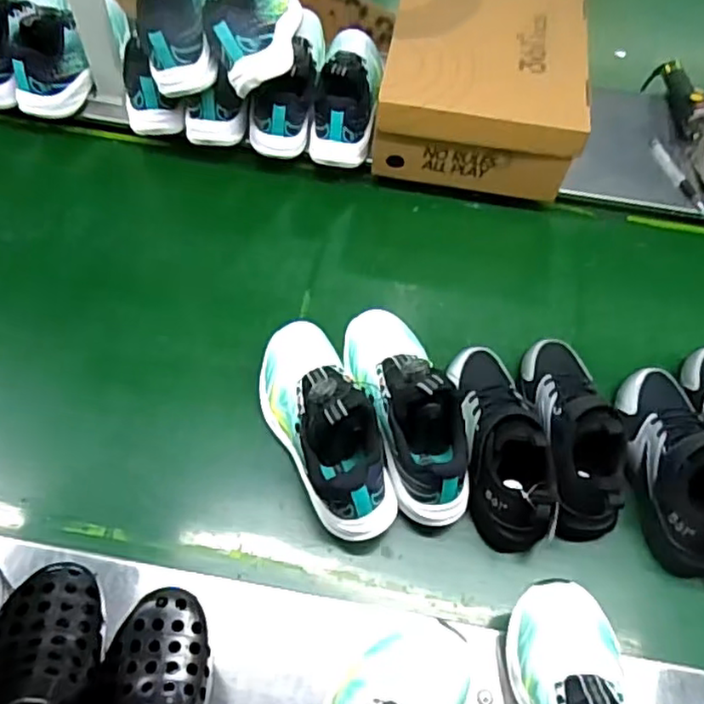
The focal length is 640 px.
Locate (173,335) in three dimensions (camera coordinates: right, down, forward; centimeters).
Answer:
(-21.2, -2.0, 75.8)

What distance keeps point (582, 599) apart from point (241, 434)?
1.208 feet

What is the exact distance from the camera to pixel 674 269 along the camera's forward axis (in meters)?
0.827

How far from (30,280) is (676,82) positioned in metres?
0.970

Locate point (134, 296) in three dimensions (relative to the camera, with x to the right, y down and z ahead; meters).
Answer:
(-0.265, -0.068, 0.780)

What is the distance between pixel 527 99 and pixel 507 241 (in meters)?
0.174

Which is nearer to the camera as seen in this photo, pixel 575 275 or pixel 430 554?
pixel 430 554

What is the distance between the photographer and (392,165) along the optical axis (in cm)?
83.2

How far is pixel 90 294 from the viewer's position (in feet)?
2.545

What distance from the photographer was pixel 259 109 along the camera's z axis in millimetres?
819

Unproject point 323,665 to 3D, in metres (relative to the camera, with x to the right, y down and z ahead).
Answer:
(-0.024, 0.269, 0.550)

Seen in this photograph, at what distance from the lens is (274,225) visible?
0.881 m

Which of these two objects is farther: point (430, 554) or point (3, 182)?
point (3, 182)

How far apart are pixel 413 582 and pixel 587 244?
50.1cm

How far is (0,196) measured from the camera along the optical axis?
874mm

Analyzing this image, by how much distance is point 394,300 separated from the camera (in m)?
0.782

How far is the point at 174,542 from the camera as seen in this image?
627 mm

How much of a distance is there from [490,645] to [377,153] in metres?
0.586

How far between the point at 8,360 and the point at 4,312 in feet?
0.210

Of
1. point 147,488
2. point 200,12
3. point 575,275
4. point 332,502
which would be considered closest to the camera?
point 332,502

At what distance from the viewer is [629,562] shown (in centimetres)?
66.0

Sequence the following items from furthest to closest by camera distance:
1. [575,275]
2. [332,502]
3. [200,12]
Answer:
[575,275] → [200,12] → [332,502]

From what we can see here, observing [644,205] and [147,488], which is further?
[644,205]
